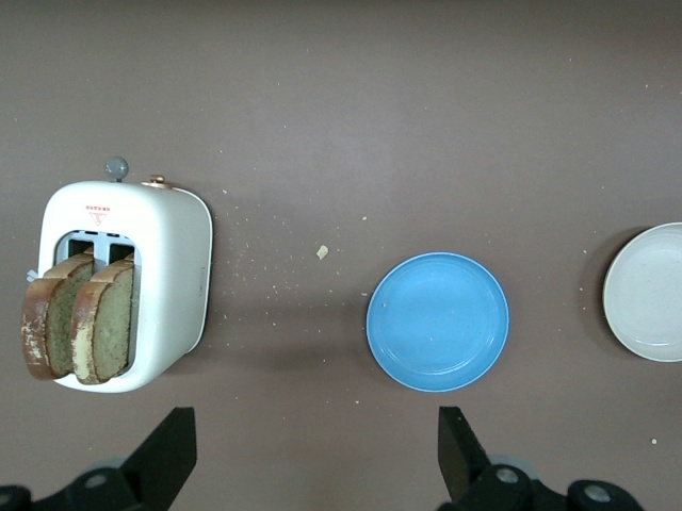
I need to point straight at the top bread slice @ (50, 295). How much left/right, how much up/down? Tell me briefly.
The offset is 24.5 cm left and 1.5 cm up.
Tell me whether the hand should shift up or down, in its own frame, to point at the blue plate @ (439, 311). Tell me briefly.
You'd move down.
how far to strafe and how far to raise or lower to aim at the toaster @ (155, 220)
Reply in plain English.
Needs 18.2 cm left and 7.9 cm up to point at the toaster @ (155, 220).
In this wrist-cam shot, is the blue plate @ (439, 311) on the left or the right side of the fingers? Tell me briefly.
Should be right.
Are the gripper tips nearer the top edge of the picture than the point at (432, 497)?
Yes.
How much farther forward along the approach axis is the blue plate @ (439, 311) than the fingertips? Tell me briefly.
41.9 cm from the fingertips.
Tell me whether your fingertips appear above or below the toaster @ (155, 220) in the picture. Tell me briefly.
In the picture, the fingertips are below the toaster @ (155, 220).
